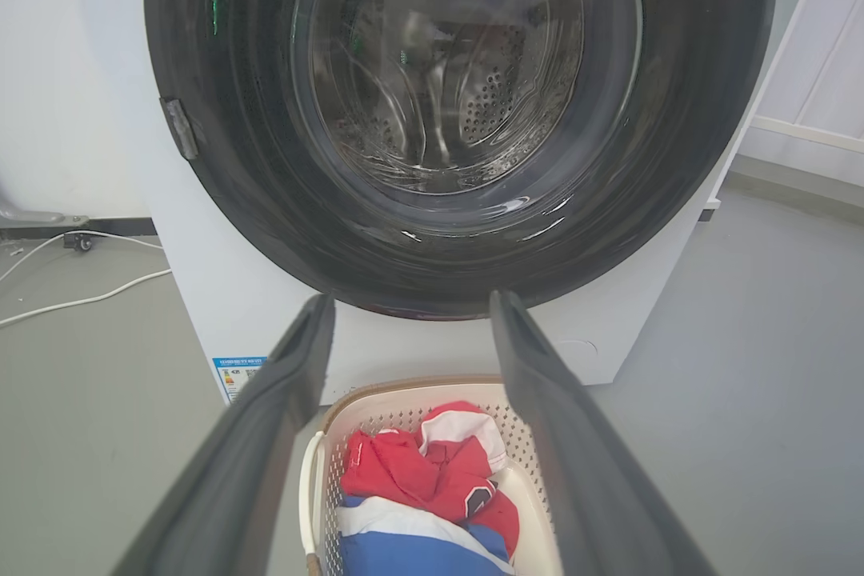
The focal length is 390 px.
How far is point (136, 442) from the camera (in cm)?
55.9
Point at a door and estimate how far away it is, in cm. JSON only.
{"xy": [257, 201], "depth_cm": 35.3}
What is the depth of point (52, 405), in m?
0.598
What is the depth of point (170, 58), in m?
0.276
